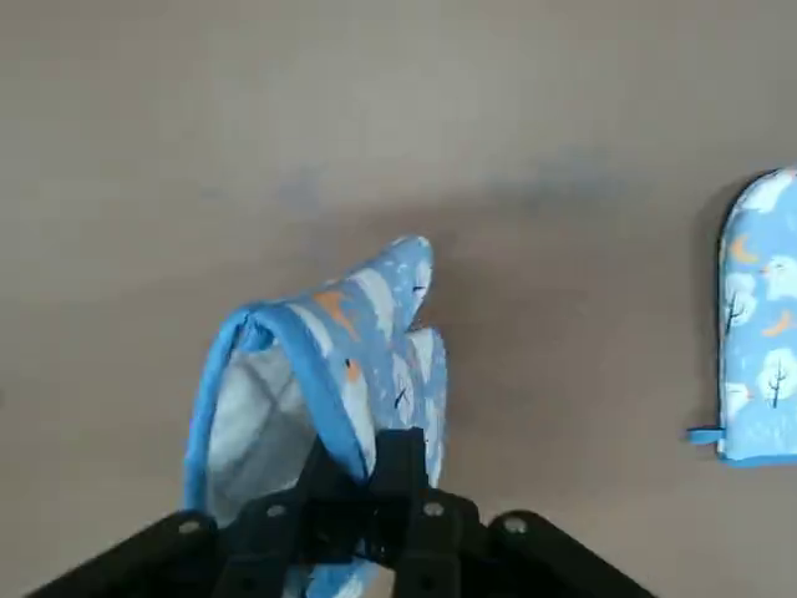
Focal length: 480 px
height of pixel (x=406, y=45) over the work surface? 0.0 centimeters.
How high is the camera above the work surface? 39.8 centimeters.
